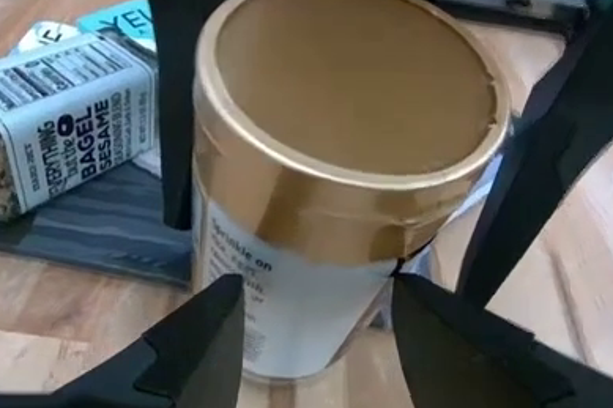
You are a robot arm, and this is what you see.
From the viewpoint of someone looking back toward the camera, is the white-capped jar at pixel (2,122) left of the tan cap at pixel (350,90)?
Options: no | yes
no
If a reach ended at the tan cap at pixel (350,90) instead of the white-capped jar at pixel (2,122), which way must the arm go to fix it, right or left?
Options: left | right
left
